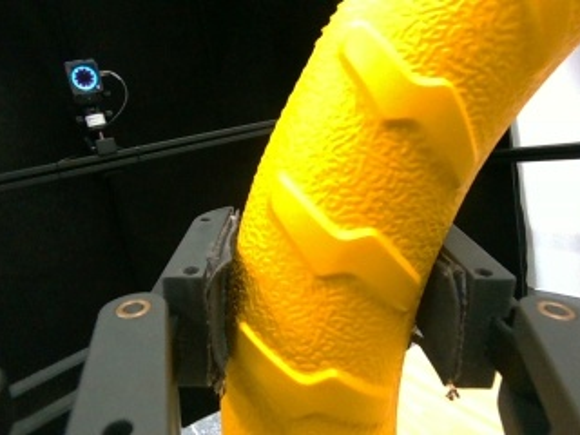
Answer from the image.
nearest to cam (pixel x=338, y=390|the blue light at x=86, y=86) = pixel x=338, y=390
closest to lens, pixel x=325, y=164 or pixel x=2, y=200 = pixel x=325, y=164
foreground pick, pixel x=142, y=84 vs pixel x=252, y=140 = pixel x=142, y=84
depth to pixel x=365, y=207 (cm) = 6.6
